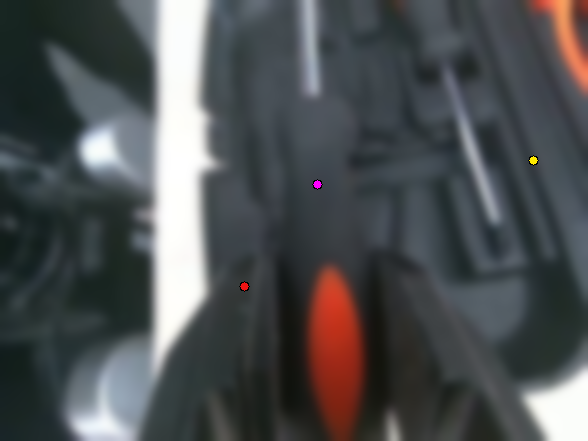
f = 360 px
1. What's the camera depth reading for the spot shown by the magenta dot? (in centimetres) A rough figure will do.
9 centimeters.
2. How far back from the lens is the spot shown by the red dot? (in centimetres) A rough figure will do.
7 centimeters.
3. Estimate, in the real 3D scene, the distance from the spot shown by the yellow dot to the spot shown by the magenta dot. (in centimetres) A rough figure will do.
11 centimeters.
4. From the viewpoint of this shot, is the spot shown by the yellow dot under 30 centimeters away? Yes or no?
Yes.
